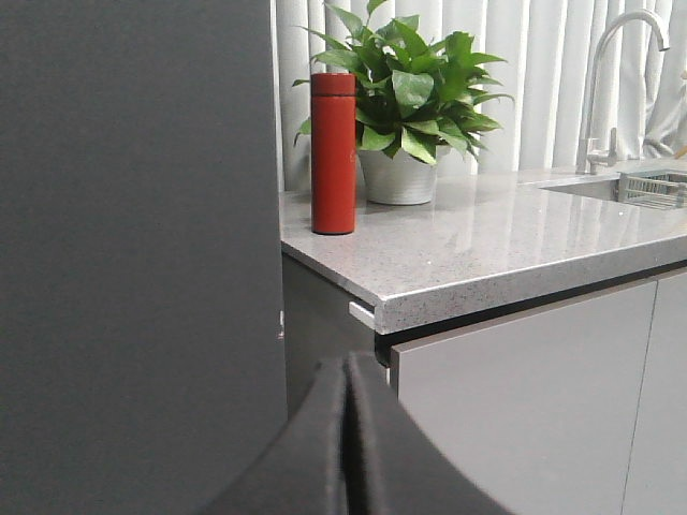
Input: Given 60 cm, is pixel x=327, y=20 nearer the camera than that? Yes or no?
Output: No
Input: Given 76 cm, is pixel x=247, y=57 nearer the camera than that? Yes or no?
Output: Yes
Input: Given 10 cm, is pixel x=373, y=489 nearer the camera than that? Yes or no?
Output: Yes
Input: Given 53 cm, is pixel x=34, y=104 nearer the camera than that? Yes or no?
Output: Yes
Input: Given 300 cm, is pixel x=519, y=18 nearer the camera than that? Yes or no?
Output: Yes
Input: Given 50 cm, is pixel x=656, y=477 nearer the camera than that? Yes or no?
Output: No
